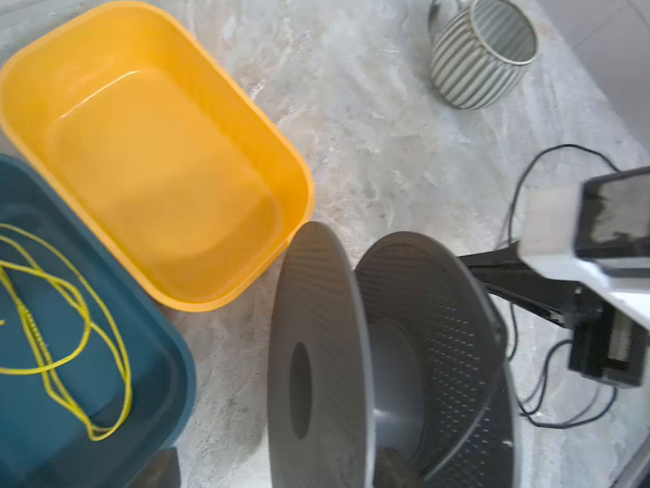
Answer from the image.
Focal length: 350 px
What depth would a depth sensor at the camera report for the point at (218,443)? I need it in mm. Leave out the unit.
276

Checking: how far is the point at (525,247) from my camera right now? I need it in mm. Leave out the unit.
161

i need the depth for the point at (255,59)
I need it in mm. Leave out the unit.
392

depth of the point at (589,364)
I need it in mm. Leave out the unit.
218

